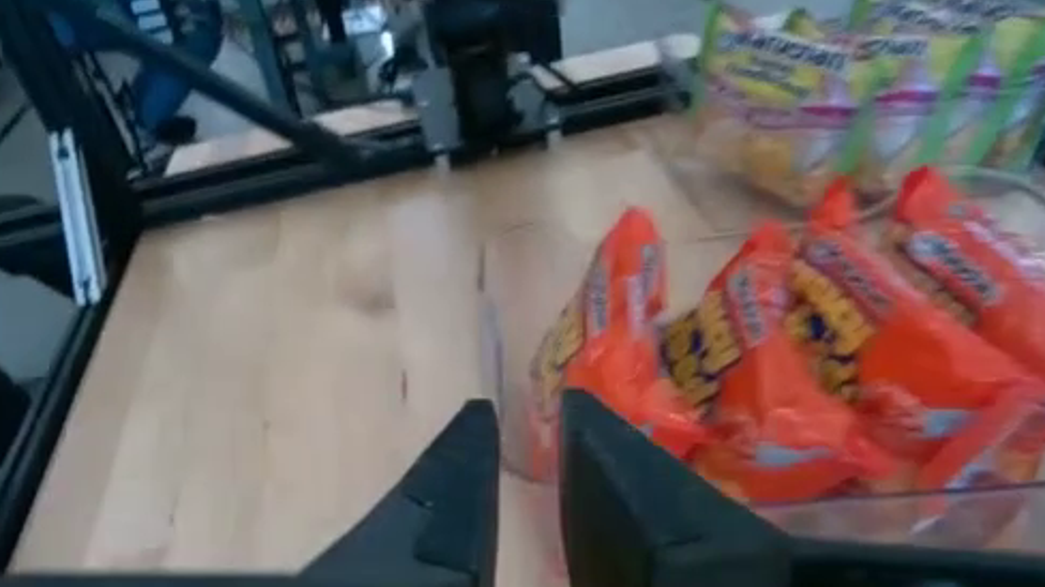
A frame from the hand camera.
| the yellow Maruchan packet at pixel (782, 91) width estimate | 11.0 cm. |
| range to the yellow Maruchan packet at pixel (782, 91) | 45.9 cm. |
